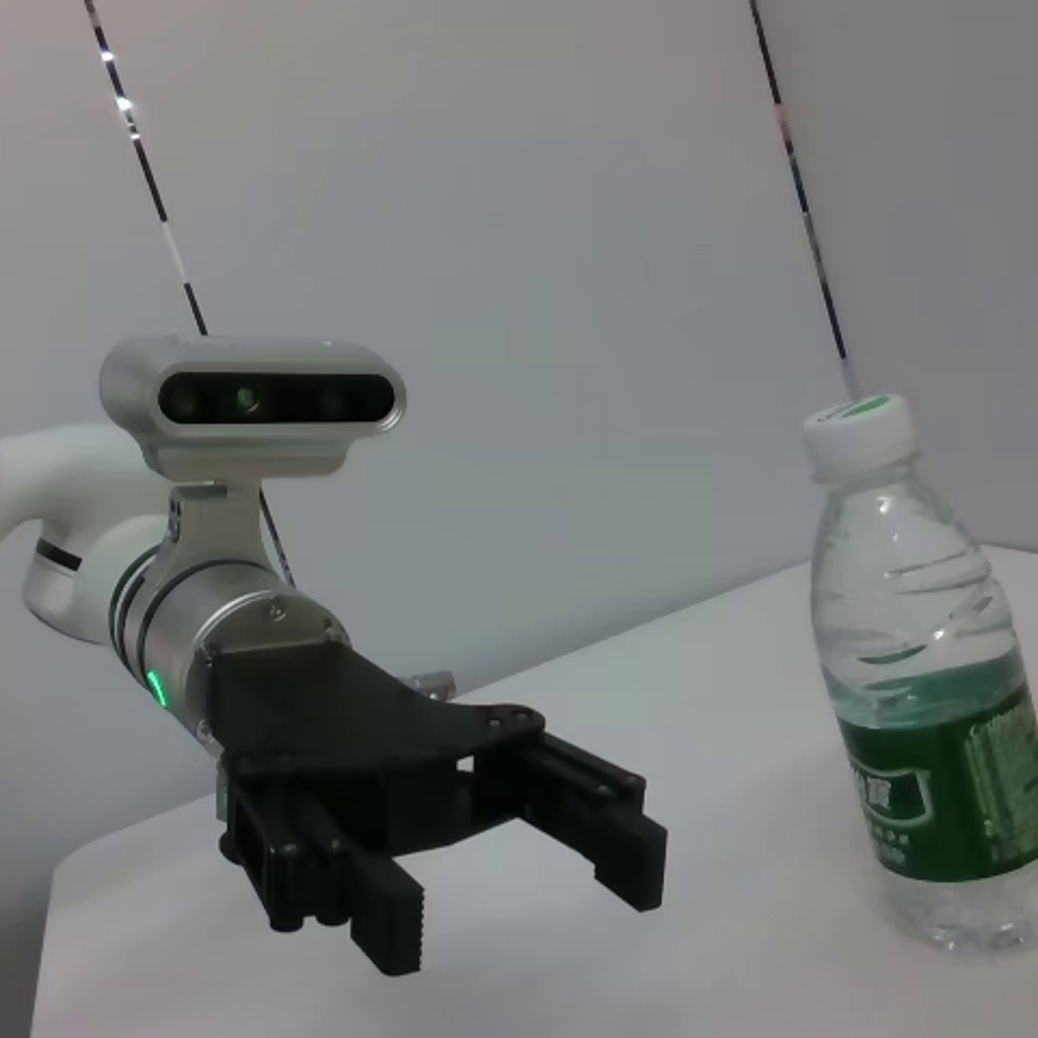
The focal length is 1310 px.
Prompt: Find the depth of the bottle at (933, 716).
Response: around 16.0 inches

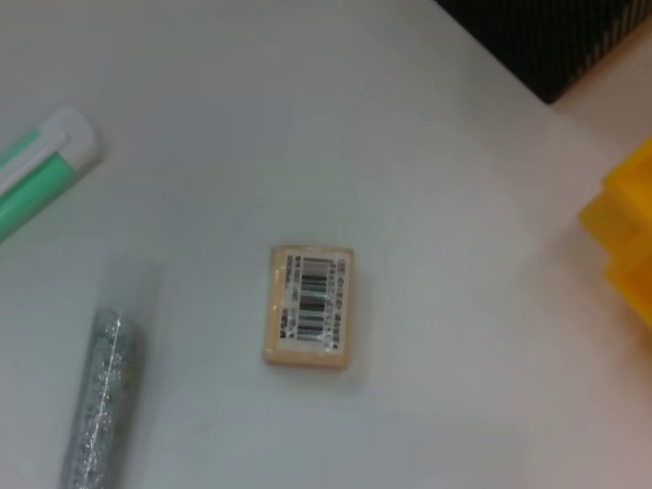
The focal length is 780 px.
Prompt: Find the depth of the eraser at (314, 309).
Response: around 8.2 inches

